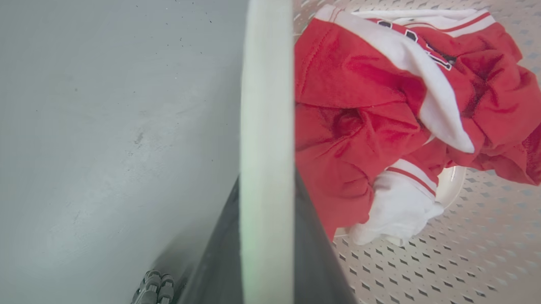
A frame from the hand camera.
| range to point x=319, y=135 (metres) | 0.18 |
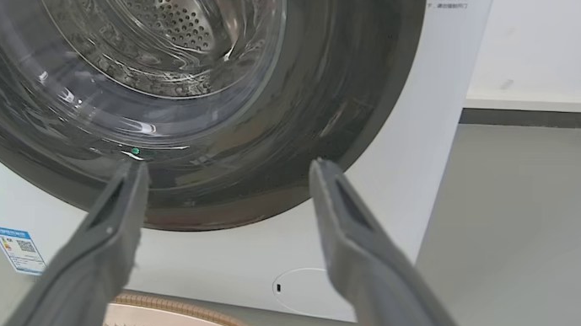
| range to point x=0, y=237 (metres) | 0.60 |
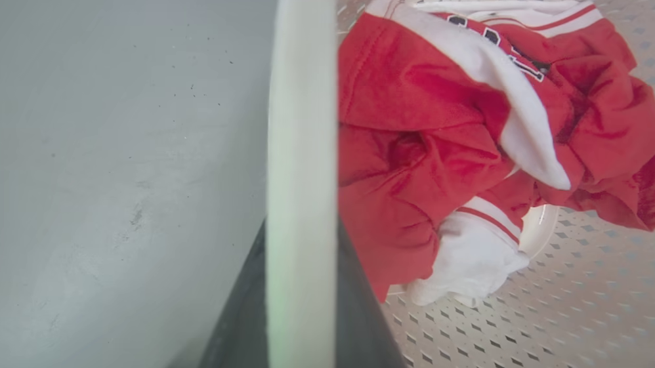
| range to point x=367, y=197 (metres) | 0.17 |
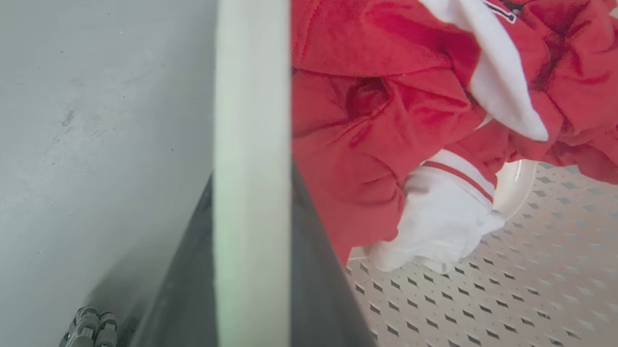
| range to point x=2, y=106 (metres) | 0.35 |
